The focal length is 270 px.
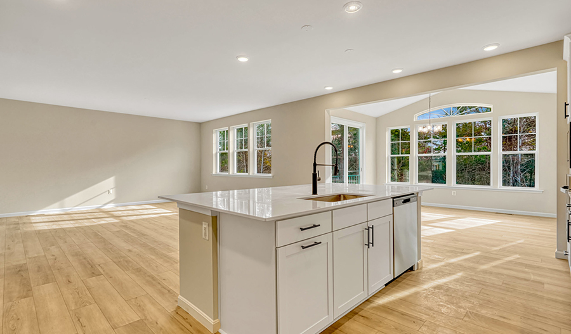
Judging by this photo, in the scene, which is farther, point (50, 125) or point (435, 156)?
point (435, 156)

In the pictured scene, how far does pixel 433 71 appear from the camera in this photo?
4141mm

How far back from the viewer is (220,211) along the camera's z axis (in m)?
1.74

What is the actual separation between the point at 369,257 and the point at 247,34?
2.57m

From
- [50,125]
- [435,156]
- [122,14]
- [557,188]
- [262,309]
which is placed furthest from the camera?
[435,156]

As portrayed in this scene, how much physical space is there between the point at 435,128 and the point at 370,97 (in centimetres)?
352

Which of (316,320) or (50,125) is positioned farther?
(50,125)

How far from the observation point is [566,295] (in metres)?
2.33

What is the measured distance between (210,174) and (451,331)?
7655 mm

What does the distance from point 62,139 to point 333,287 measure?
7.33 m

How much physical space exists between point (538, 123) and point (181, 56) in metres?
7.16

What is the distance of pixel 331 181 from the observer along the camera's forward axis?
244 inches

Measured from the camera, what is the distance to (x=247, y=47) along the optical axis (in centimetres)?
329

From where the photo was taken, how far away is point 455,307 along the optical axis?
2.17 meters

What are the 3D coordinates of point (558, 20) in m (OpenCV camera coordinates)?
(2.76, -1.48, 2.74)

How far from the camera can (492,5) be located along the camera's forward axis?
96.9 inches

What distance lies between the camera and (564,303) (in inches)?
86.2

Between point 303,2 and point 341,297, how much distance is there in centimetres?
243

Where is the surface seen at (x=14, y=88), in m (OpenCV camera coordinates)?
(-4.93, -1.43, 4.94)

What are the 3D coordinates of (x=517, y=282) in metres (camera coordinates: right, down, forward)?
(2.21, 1.11, 2.59)

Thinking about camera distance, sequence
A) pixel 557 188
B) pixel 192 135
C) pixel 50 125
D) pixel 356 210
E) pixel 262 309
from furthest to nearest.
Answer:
pixel 192 135 → pixel 50 125 → pixel 557 188 → pixel 356 210 → pixel 262 309

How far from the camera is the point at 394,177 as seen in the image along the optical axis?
8.09 m

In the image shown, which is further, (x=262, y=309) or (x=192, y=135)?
(x=192, y=135)
